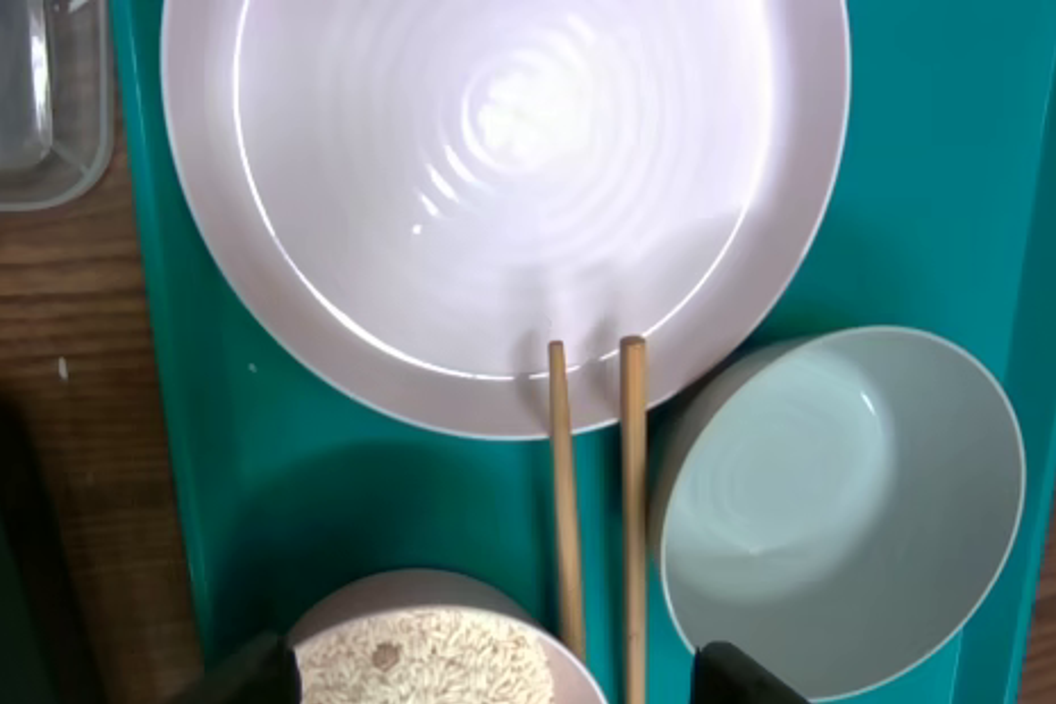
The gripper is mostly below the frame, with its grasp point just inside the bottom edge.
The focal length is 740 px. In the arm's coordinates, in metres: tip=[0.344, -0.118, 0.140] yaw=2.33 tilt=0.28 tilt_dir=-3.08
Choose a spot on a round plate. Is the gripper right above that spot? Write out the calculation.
Round plate: pixel (498, 178)
Going straight down, the gripper lands at: (416, 429)
Offset right in the picture ≈ 0.026 m
Offset up in the picture ≈ 0.071 m
Picture right, in the arm's axes = (cos(yaw), sin(yaw)) = (cos(2.33), sin(2.33)) = (-0.688, 0.725)
Picture up, in the arm's axes = (-sin(yaw), cos(yaw)) = (-0.725, -0.688)
Move = offset right · picture right + offset up · picture up = 0.026 · (-0.688, 0.725) + 0.071 · (-0.725, -0.688) = (-0.069, -0.030) m
Target = tip + move = (0.344, -0.118) + (-0.069, -0.030) = (0.275, -0.148) m
Distance to move = √((-0.069)² + (-0.030)²) = 0.075 m
Lined up (within 0.02 m)? 0.075 ≥ 0.02, so no
